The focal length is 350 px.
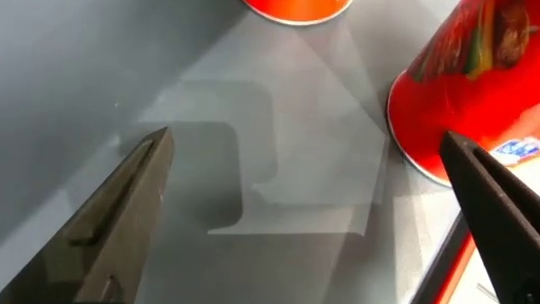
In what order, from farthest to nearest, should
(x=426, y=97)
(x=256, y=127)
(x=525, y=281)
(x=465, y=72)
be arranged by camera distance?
(x=256, y=127) → (x=426, y=97) → (x=465, y=72) → (x=525, y=281)

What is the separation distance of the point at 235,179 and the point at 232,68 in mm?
56

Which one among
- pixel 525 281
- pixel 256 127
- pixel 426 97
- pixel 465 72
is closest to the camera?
pixel 525 281

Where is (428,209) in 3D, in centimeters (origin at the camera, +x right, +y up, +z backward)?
(6.8, -2.5, -14.5)

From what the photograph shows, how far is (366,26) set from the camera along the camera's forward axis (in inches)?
7.10

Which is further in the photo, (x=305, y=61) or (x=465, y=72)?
(x=305, y=61)

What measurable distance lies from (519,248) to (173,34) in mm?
164

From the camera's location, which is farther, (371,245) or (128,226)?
(371,245)

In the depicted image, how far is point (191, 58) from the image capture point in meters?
0.168

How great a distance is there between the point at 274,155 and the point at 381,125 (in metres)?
0.052

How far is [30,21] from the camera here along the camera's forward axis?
0.172 meters

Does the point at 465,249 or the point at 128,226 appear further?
the point at 465,249

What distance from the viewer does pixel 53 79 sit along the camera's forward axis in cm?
16.0

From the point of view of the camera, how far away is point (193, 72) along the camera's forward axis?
0.166 meters

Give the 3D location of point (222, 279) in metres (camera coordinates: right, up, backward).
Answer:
(-0.018, -0.049, -0.132)

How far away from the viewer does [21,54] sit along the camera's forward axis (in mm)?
164

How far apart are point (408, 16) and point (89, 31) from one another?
0.163 meters

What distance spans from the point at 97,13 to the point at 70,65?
0.032 m

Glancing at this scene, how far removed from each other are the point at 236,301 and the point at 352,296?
44mm

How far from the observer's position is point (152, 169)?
10.6 cm

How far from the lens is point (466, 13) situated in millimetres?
108

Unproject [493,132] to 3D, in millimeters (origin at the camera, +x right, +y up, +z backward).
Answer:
(74, 6, -112)

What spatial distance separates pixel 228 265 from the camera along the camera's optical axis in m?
0.133
